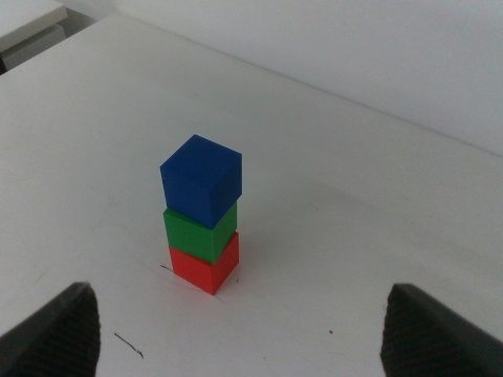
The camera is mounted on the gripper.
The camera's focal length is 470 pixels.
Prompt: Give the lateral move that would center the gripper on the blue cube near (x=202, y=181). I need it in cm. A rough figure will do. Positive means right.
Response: -2

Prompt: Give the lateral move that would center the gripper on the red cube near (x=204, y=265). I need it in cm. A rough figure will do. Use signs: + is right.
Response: -2

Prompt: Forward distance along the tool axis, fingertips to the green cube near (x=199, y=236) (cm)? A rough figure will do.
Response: 28

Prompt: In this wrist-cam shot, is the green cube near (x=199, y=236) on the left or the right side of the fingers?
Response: left

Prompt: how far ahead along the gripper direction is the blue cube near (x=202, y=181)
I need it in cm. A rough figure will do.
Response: 25

